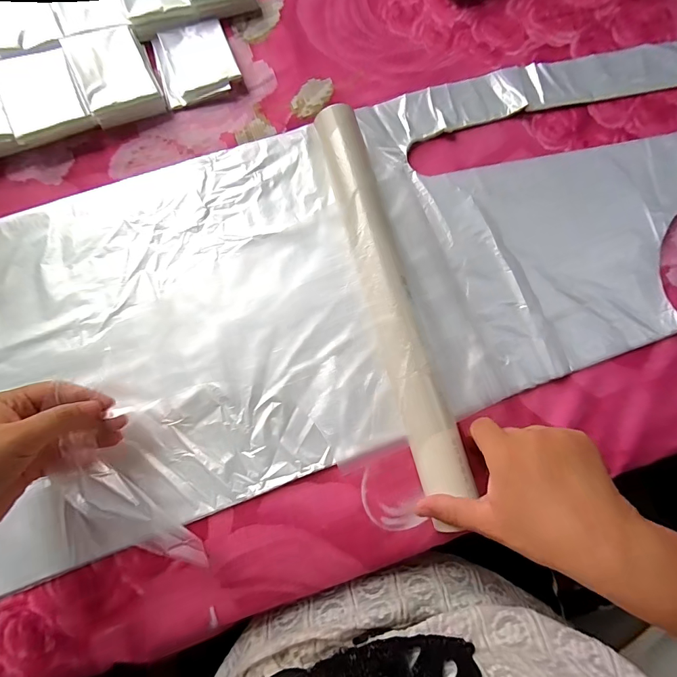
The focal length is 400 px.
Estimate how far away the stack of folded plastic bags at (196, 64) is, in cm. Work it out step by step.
Opposite edges: (159, 75), (232, 52)
Actual size: about 7.7 cm
Apparent size = sqrt((232 - 159)^2 + (75 - 52)^2) = 77 px
Depth = focal length * actual size / apparent size = 400 * 7.7 / 77 = 40.0 cm
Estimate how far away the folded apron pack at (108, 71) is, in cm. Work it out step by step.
Opposite edges: (96, 30), (130, 122)
Actual size: about 9.4 cm
Apparent size = sqrt((130 - 96)^2 + (122 - 30)^2) = 98 px
Depth = focal length * actual size / apparent size = 400 * 9.4 / 98 = 38.4 cm
